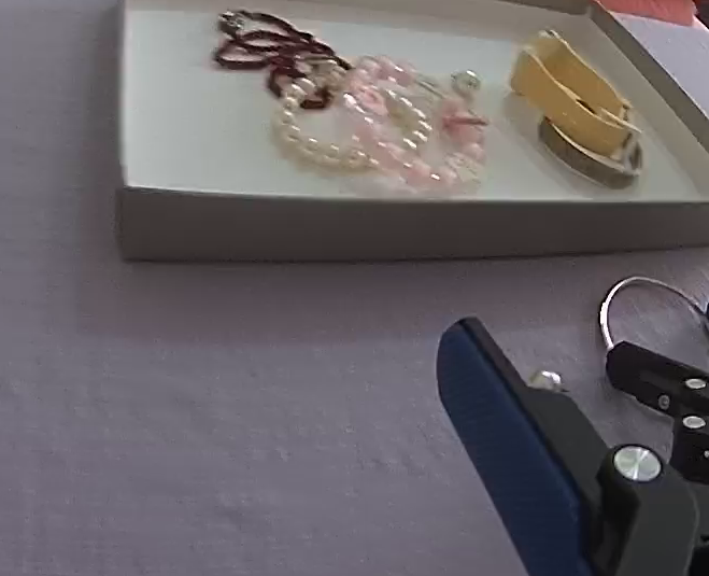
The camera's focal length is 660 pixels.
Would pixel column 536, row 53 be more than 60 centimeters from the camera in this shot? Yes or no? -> No.
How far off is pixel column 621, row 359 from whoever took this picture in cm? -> 23.8
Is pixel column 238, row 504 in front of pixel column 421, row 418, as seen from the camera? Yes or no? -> Yes.
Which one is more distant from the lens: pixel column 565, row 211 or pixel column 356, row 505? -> pixel column 565, row 211
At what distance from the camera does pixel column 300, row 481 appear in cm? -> 19.1
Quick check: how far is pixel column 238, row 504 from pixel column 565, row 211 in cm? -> 16.5
